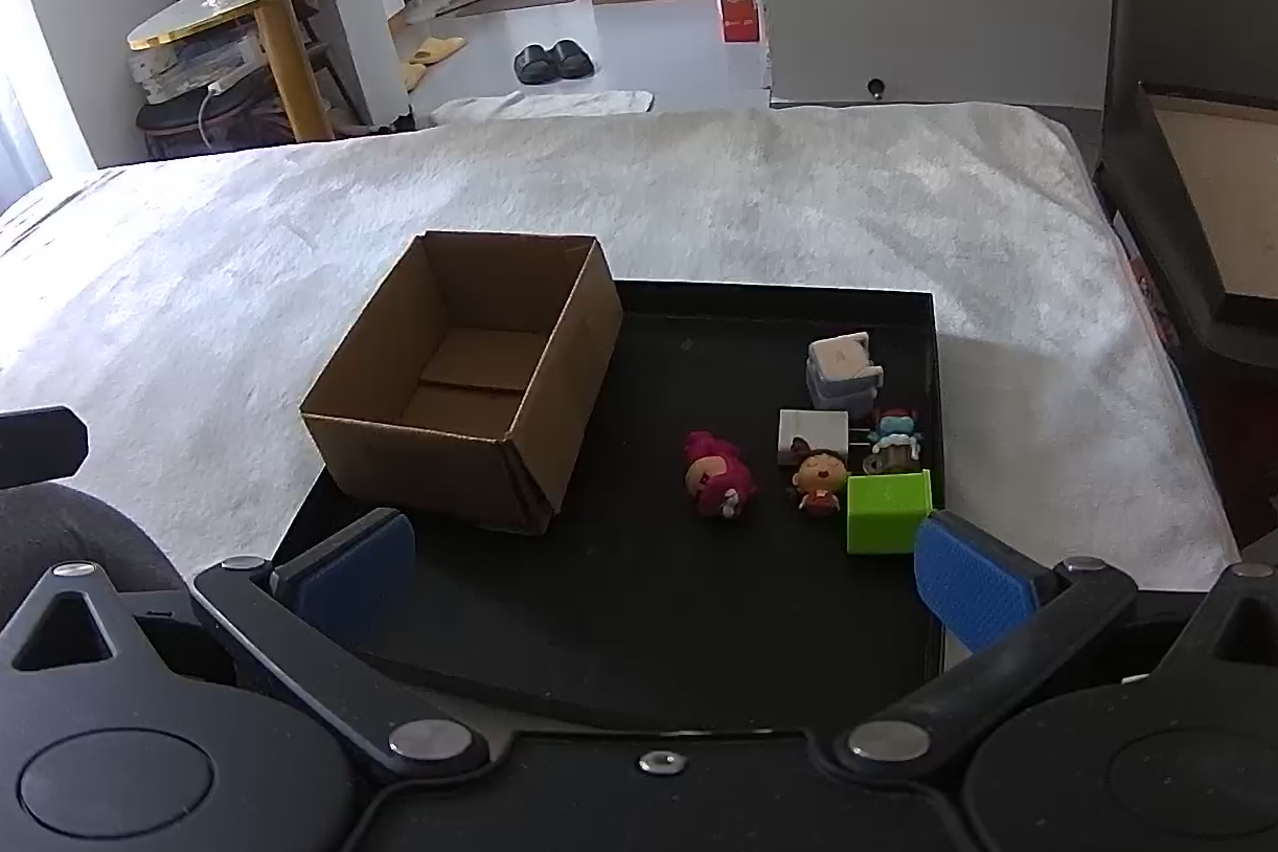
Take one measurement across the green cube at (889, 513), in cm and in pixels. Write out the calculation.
Physical size ≈ 4.6 cm
Edges: (889, 475), (889, 554)
Size in pixels = 554 − 475 = 79 px
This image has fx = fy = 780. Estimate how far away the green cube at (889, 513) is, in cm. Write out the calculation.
Distance = focal length × physical size / size in pixels = 780 × 4.6 / 79 = 45.4 cm
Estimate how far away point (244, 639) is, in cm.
6.8
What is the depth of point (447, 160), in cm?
96.7
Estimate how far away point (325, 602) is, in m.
0.096
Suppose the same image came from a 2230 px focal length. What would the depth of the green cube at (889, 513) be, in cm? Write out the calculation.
Distance = focal length × physical size / size in pixels = 2230 × 4.6 / 79 = 129.8 cm
